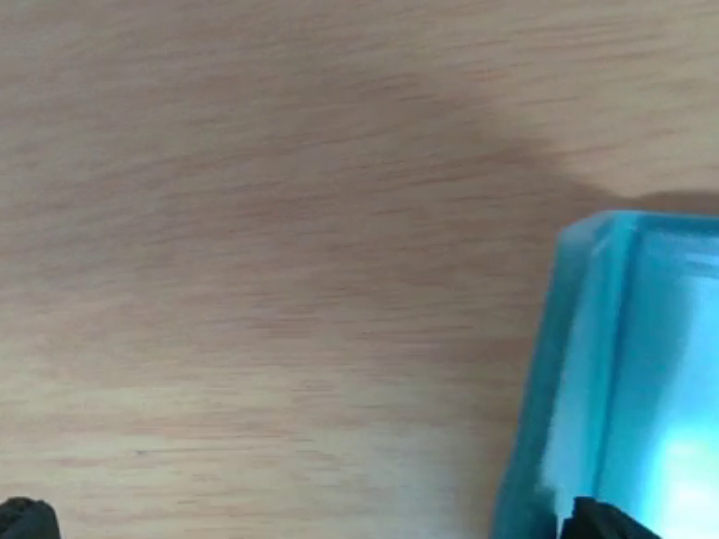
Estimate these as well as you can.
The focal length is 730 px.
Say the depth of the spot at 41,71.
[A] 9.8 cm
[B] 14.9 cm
B
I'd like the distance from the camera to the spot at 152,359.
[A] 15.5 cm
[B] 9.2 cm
A
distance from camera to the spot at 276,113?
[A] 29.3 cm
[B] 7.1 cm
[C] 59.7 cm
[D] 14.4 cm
D
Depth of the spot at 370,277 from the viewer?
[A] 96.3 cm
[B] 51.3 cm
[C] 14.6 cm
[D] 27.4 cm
C
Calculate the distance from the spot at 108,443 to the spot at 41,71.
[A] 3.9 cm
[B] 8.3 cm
B
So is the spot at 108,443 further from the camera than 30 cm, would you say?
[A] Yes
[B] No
B
